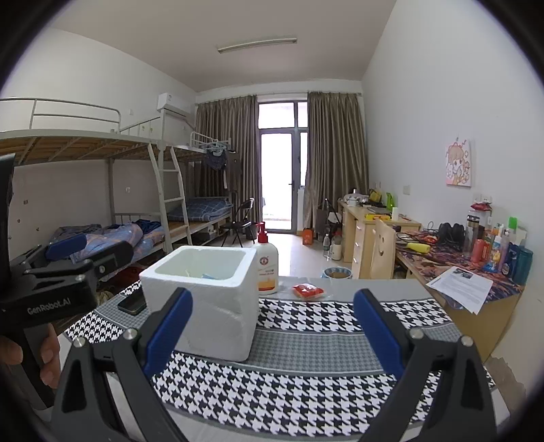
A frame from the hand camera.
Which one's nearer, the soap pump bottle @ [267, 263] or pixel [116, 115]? the soap pump bottle @ [267, 263]
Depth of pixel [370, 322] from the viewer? roughly 8.9 centimetres
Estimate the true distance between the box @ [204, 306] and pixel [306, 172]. roughly 362.3 centimetres
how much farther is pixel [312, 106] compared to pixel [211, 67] roughly 62.3 centimetres
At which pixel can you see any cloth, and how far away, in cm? [306, 374], 28.7 centimetres
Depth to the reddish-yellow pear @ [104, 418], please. I can't see the reddish-yellow pear here.
